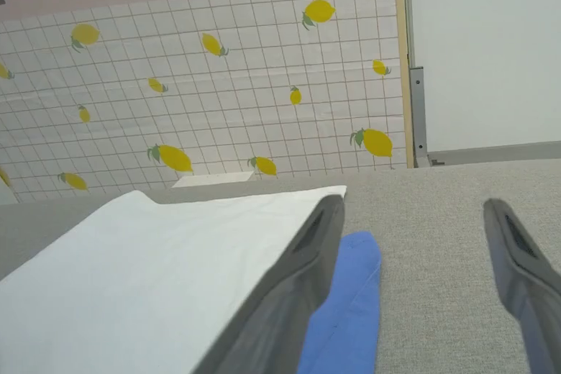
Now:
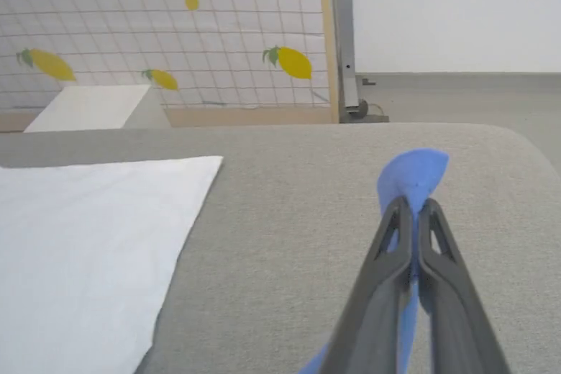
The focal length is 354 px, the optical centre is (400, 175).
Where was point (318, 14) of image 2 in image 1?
[399, 98]
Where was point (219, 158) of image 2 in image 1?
[344, 187]
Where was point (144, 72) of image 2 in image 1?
[249, 160]
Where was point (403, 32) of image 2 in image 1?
[470, 112]
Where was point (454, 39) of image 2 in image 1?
[518, 114]
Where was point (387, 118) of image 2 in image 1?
hidden
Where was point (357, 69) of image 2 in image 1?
[428, 149]
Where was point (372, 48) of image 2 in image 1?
[440, 131]
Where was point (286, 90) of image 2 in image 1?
[369, 168]
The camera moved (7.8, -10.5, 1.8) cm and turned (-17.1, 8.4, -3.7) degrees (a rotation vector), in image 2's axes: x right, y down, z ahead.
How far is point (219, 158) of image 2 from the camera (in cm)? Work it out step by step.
Same point in image 1: (344, 187)
Lens distortion: small
Corrected for the turn = (344, 187) rotated by (17.1, -8.4, 3.7) degrees = (288, 72)
Disparity in y = 72 - 158 = -86 px
Pixels from centre = 72 - 175 = -103 px
Depth = (focal length * move down - pixels from centre * move ahead) / disparity = (354 * (-10.5) - (-103) * 1.8) / (-86) = (-3717 - (-185.4)) / (-86) = -3531.6 / (-86) = 41.1 cm
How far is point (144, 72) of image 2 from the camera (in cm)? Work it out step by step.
Same point in image 1: (249, 160)
Lens distortion: too large to triangulate
Depth by eye: about 87.8 cm
